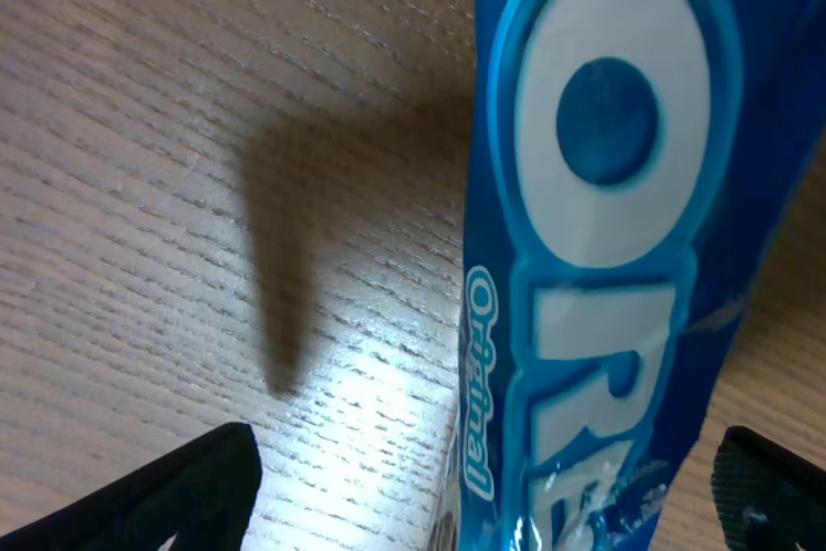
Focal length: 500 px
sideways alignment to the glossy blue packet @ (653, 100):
right by 1.7 cm
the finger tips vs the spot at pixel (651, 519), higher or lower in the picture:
higher
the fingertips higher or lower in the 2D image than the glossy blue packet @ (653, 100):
lower
